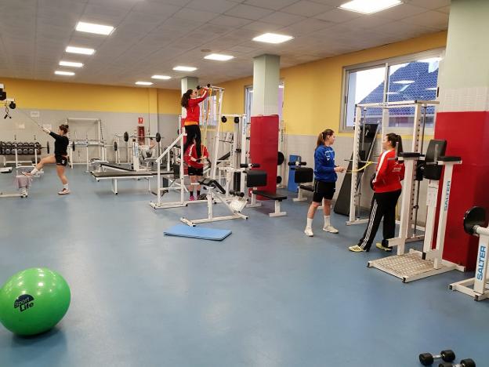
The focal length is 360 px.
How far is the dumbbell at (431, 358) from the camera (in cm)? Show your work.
Edge pixels: (419, 360), (455, 355)
True size ≈ 22.4 cm
Apparent size = √((455 − 419)² + (360 − 355)²) = 36 px
Distance = focal length × true size ÷ apparent size = 360 × 22.4 ÷ 36 = 224.0 cm
